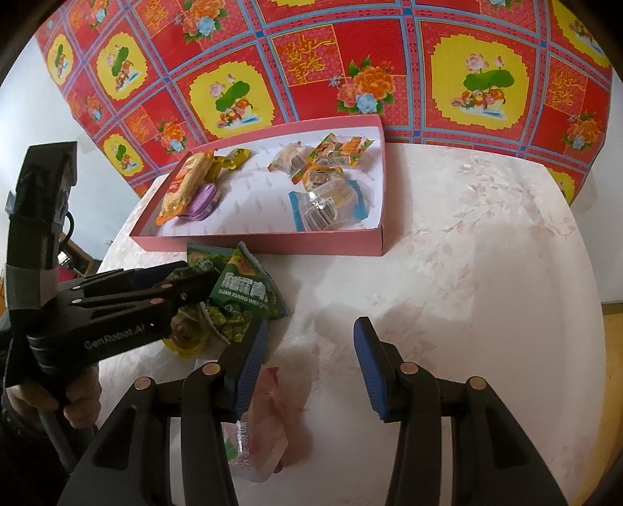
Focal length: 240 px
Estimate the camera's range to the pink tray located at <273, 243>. 177mm
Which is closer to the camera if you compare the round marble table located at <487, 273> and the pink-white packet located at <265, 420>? the pink-white packet
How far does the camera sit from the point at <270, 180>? 249mm
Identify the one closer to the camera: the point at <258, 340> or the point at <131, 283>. the point at <258, 340>
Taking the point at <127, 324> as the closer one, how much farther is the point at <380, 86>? 112mm
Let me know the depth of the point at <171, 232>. 251mm
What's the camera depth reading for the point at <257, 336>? 100mm
